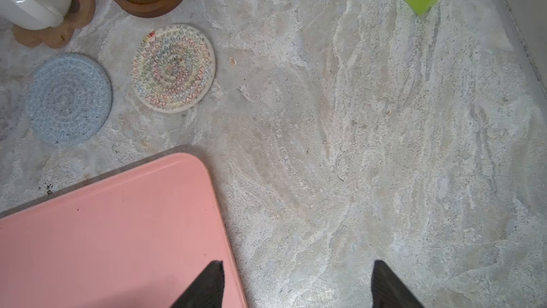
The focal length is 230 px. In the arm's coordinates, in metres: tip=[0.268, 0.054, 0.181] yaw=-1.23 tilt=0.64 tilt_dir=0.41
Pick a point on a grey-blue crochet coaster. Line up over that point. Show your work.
Grey-blue crochet coaster: at (69, 98)
Where the gripper would land: (298, 217)
Gap right in the picture ≈ -0.279 m
Gap up in the picture ≈ 0.135 m
Picture right, in the arm's axes = (cos(yaw), sin(yaw)) = (cos(-1.23), sin(-1.23)) = (0.334, -0.942)
Picture up, in the arm's axes = (-sin(yaw), cos(yaw)) = (0.942, 0.334)
Move = gap right · picture right + gap up · picture up = -0.279 · (0.334, -0.942) + 0.135 · (0.942, 0.334) = (0.034, 0.308) m
Goal = tip + move = (0.268, 0.054) + (0.034, 0.308) = (0.302, 0.362) m
Length of the move = √(0.034² + 0.308²) = 0.310 m
Lined up before moving (within 0.02 m)? 0.310 ≥ 0.02, so no
